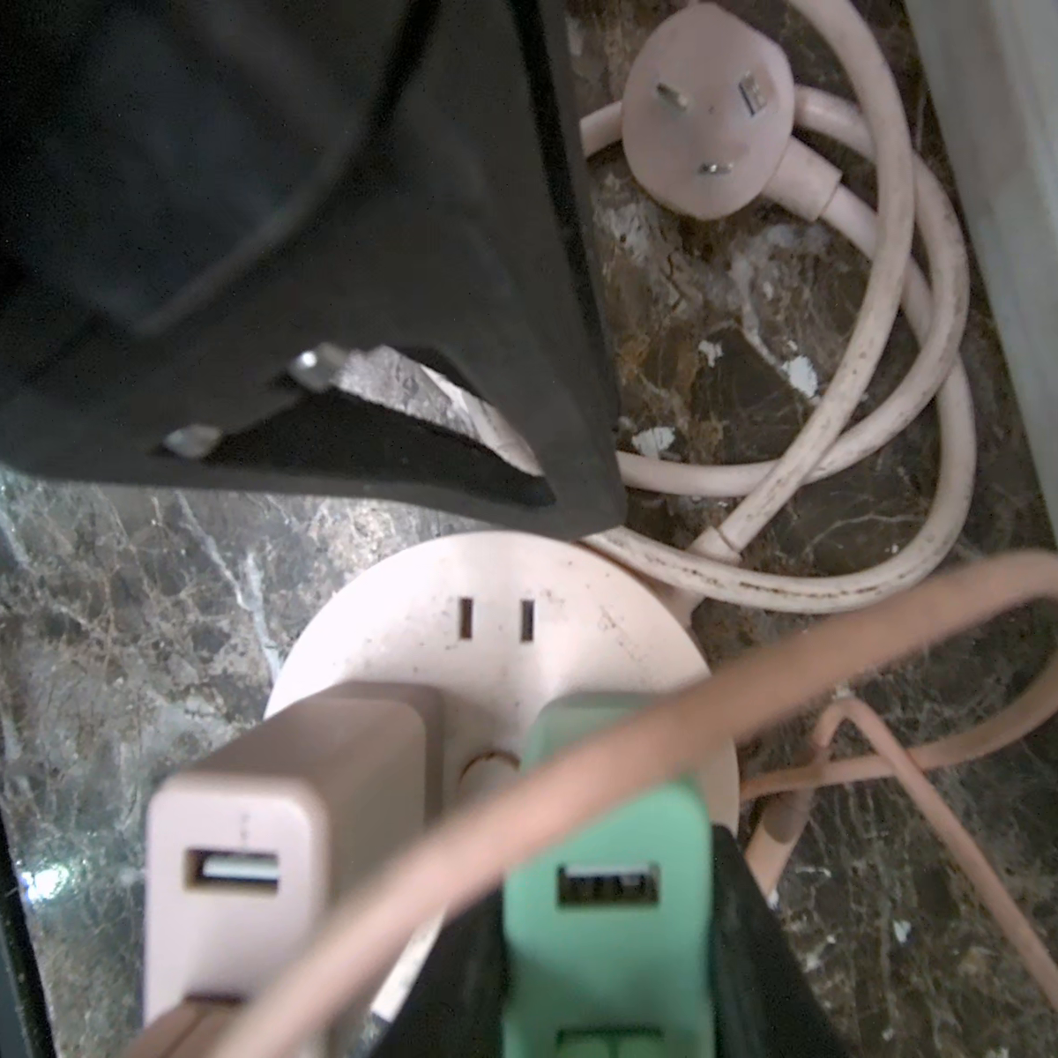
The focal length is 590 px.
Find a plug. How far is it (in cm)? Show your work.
Position in the image: (707, 97)
Opposite edges: (632, 67), (779, 162)
Size in pixels = sqrt((779 - 632)**2 + (162 - 67)**2) = 175 px
Real size ~ 3.6 cm
Depth = focal length * real size / size in pixels = 590 * 3.6 / 175 = 12.1 cm
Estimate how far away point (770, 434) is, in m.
0.147
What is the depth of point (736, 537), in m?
0.132
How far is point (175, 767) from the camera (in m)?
0.155
